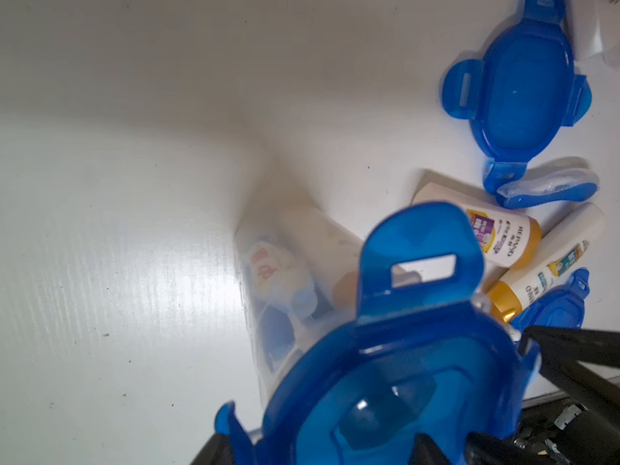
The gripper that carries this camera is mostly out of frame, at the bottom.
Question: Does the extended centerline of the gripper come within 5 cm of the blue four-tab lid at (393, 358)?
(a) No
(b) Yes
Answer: (b) Yes

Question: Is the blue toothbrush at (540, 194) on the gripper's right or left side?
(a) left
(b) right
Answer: (b) right

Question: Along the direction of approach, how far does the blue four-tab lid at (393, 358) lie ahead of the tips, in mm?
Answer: 9 mm.

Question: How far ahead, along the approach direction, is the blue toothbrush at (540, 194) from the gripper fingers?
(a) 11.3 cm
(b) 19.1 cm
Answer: (b) 19.1 cm

